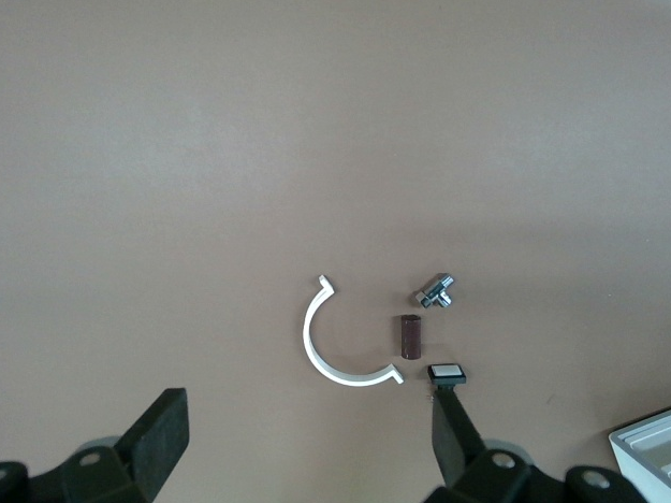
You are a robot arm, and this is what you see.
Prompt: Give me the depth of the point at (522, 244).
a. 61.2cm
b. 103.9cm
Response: a

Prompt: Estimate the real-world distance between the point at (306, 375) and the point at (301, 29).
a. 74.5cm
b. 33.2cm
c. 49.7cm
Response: c

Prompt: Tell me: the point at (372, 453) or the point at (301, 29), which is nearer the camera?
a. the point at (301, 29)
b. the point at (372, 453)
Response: a

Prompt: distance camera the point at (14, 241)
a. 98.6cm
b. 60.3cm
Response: b

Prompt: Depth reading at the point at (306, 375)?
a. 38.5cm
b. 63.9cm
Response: b

